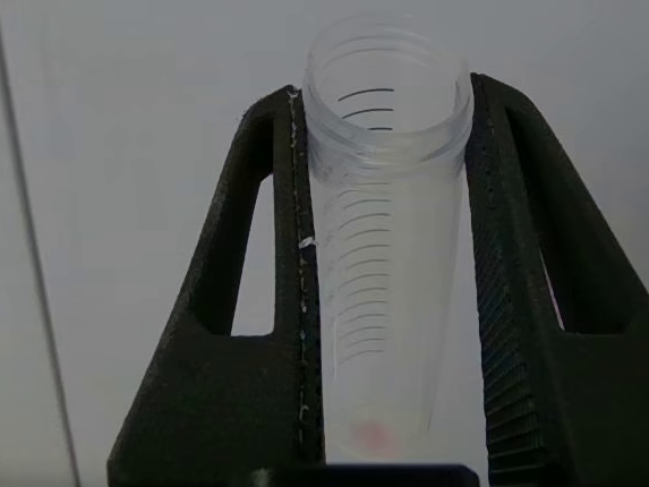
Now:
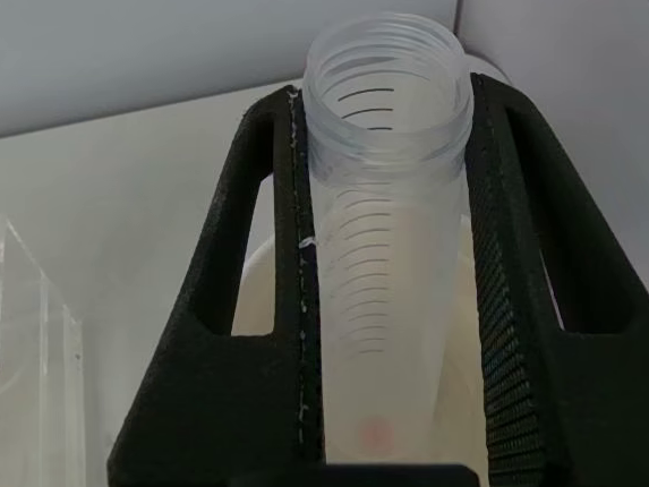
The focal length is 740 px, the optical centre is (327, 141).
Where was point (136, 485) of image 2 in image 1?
on the gripper
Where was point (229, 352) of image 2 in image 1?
on the gripper
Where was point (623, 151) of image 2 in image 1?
out of view
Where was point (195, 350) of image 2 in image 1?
on the gripper
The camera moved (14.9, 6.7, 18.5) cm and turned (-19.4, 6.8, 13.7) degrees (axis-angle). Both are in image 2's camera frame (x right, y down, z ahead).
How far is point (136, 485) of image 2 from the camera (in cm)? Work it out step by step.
Same point in image 1: it moves with the camera, so can't triangulate
Depth ~ 6.8 cm
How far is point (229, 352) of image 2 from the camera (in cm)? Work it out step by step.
Same point in image 1: it moves with the camera, so can't triangulate
Depth ~ 8.1 cm
